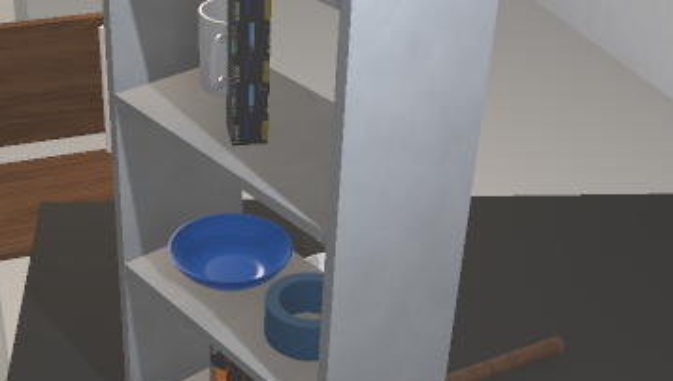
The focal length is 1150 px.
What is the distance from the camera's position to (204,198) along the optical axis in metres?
1.497

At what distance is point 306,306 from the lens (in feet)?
4.518

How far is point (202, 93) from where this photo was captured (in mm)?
1337

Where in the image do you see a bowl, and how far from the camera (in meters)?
[230,251], 1.476 meters

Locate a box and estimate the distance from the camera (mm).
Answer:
(247, 55), 1182 mm

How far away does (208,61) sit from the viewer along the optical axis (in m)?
1.316

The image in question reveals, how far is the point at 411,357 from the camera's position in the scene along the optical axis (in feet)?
4.168

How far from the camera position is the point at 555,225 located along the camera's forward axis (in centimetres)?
206.0

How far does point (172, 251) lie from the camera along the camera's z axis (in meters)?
1.416

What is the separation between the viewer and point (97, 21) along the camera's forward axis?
2.886 metres
